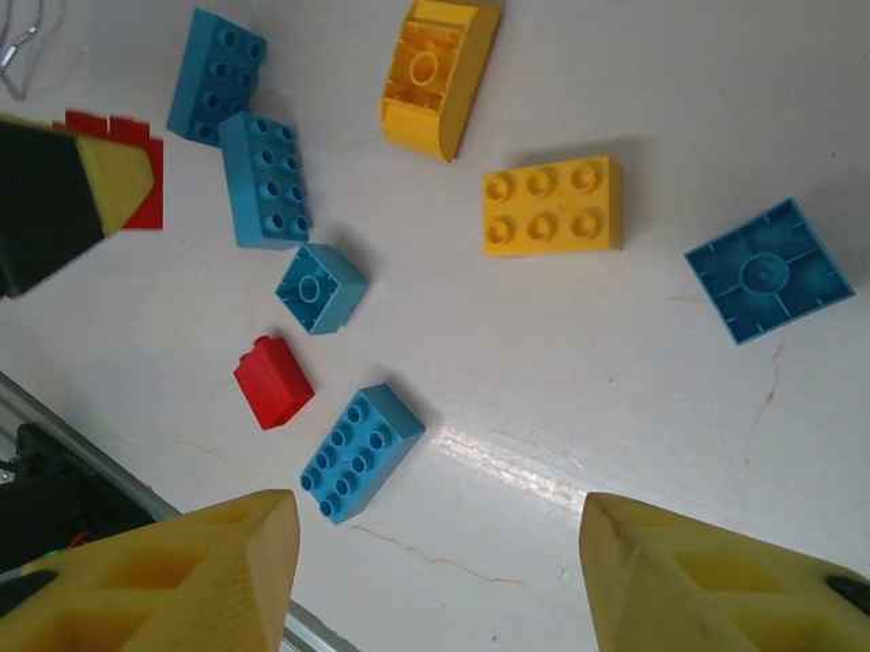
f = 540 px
For the small yellow plastic brick located at 558,207 versus the yellow block located at 445,37, the item nearer the tool tip is the small yellow plastic brick.
The distance separating the blue square brick located at 768,272 from the fingertips is 12.9 cm.
